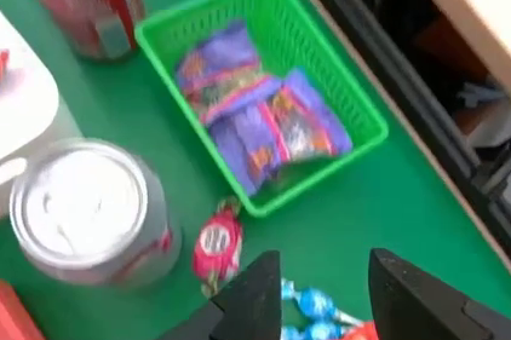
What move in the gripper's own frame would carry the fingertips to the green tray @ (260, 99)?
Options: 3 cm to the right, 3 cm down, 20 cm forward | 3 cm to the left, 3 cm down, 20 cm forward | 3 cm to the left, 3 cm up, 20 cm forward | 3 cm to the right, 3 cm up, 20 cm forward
3 cm to the left, 3 cm up, 20 cm forward
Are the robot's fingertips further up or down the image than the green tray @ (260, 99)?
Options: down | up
down
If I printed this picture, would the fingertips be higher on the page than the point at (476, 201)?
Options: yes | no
no
